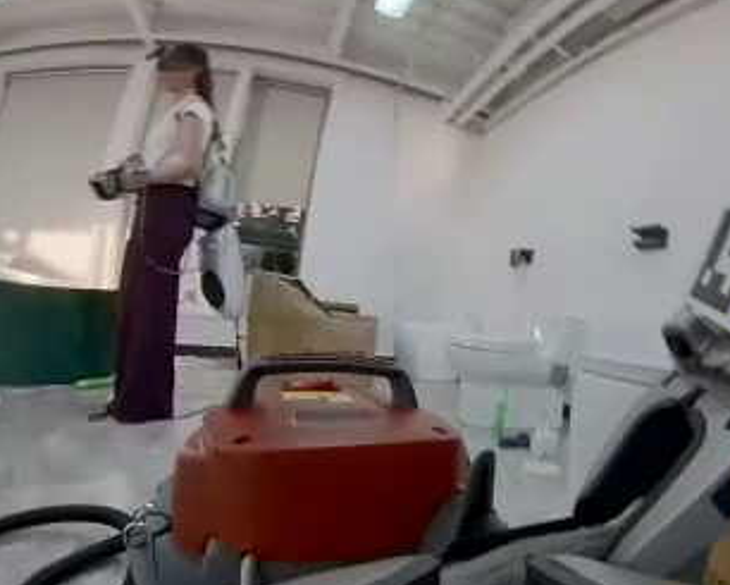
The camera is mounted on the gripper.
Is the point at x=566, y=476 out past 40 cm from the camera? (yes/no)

Yes

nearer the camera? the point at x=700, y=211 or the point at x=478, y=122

The point at x=700, y=211

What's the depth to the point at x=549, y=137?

249 cm

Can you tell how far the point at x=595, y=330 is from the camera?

175 cm

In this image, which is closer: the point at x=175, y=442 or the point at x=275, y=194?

The point at x=175, y=442

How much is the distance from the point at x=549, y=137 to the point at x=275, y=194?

247 cm

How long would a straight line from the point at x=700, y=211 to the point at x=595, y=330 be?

86 cm

